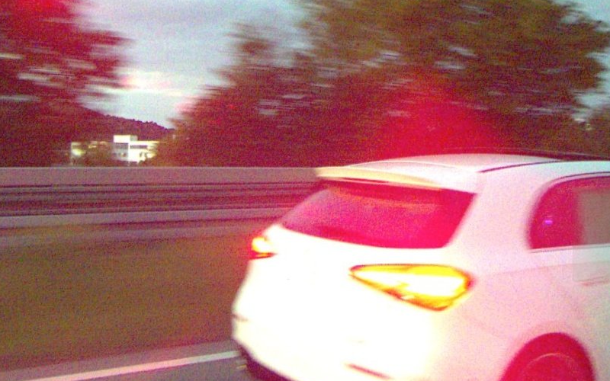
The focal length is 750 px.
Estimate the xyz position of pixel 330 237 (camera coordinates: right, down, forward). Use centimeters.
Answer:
(9, 17, 287)

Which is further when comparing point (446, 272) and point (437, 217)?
point (437, 217)

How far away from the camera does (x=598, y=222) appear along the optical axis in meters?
3.88

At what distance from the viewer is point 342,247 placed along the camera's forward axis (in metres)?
2.90

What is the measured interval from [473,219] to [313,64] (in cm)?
2156

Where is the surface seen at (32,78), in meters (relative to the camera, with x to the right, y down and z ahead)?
(-7.52, -2.97, 20.09)

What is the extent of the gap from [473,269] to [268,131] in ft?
74.8

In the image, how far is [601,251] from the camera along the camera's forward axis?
3737mm

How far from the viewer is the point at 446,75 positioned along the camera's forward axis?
91.1 ft

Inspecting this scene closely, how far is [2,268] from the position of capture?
20.5 ft

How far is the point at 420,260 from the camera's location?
9.93ft

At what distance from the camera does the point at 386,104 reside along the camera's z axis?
1083 inches

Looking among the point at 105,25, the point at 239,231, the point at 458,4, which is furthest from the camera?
the point at 458,4

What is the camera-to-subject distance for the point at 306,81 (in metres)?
23.8

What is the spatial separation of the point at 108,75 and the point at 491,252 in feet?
61.8

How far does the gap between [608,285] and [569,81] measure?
28.5 m

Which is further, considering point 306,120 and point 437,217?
point 306,120

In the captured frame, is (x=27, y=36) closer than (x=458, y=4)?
Yes

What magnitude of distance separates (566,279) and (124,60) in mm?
18849

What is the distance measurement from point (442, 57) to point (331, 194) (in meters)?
25.2

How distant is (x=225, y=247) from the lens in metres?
2.80

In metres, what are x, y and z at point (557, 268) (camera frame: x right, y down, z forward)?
(1.13, 0.33, 3.50)

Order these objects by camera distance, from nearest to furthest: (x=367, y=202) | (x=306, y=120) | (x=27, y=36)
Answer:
(x=367, y=202), (x=27, y=36), (x=306, y=120)
